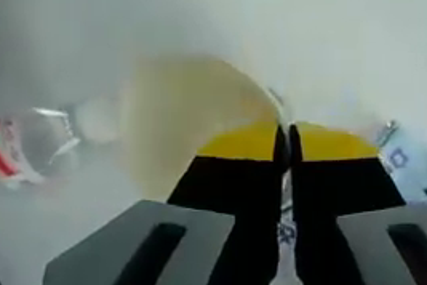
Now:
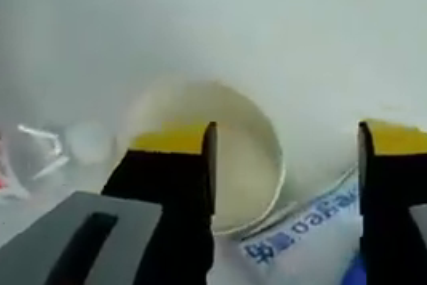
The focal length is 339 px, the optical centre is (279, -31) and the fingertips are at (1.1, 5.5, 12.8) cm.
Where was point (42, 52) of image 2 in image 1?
[52, 30]
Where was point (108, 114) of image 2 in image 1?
[117, 88]
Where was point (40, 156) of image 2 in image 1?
[53, 138]
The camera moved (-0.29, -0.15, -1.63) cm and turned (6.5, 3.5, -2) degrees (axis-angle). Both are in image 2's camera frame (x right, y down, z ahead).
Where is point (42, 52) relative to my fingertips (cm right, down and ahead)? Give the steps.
In image 1: (52, 30)
Lens distortion: too large to triangulate
Estimated depth ~ 23.9 cm
Right of the camera ~ -21.0 cm
Down from the camera ~ 7.3 cm
Offset = (right, down, depth) - fingertips = (-21.0, 7.3, 23.9) - (1.1, 5.5, 12.8) = (-22.1, 1.8, 11.1) cm
Is that point where the fingertips would close? no
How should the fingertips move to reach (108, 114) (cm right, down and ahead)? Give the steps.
In image 1: (117, 88)
Lens distortion: too large to triangulate
Estimated depth ~ 20.9 cm
Right of the camera ~ -12.6 cm
Down from the camera ~ 10.6 cm
Offset = (right, down, depth) - fingertips = (-12.6, 10.6, 20.9) - (1.1, 5.5, 12.8) = (-13.7, 5.1, 8.1) cm
Is that point where the fingertips would close? no
